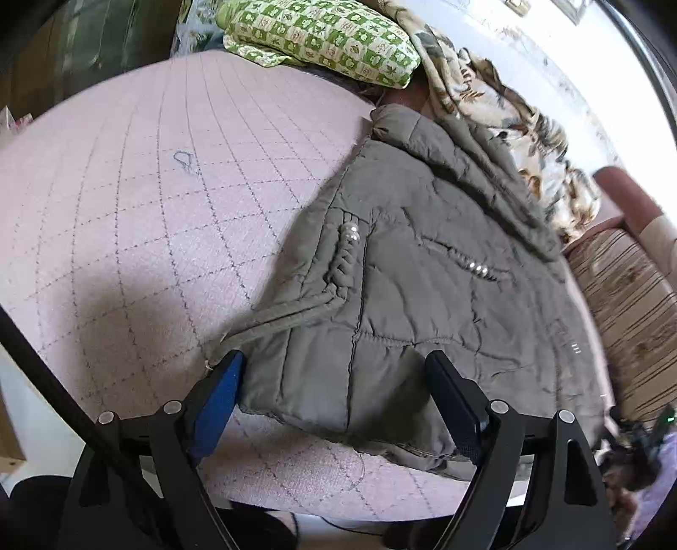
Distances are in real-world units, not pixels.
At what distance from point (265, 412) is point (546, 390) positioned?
0.726ft

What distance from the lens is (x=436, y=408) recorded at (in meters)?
0.104

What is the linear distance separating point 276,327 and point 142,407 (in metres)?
0.079

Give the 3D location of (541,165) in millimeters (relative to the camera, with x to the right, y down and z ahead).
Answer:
(621, -355, 550)

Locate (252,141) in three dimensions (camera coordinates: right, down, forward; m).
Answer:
(-0.086, -0.143, 0.227)

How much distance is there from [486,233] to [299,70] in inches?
22.40

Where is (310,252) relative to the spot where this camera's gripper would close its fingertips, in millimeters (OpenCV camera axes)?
(-14, -51, 5)

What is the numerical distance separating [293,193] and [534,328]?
0.253m

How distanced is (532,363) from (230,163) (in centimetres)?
30.4

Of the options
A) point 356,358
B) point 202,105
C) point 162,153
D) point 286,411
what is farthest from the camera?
point 202,105

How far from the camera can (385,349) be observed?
11.6cm

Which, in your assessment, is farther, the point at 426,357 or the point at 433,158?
the point at 433,158

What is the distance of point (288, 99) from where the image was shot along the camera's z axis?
0.352 meters

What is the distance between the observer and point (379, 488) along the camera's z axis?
4.44 inches

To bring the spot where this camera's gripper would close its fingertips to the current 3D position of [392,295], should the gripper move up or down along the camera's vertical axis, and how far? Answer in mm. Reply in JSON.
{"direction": "up", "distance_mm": 28}

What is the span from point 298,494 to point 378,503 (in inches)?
1.90

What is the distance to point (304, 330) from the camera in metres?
0.109

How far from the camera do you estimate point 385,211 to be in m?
0.193

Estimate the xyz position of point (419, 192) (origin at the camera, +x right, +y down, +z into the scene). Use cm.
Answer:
(8.3, -9.0, 24.3)

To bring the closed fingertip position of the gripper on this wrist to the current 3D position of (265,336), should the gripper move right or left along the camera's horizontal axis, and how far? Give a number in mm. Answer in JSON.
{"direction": "left", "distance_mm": 30}

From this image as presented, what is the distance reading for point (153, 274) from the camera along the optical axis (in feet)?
0.385

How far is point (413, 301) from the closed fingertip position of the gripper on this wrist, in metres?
0.048

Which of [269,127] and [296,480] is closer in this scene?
[296,480]

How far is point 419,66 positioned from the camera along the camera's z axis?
0.455 m

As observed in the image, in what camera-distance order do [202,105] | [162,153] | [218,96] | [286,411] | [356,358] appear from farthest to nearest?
[218,96], [202,105], [162,153], [356,358], [286,411]

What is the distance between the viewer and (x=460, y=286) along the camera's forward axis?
171 mm

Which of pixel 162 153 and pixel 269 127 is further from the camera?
pixel 269 127
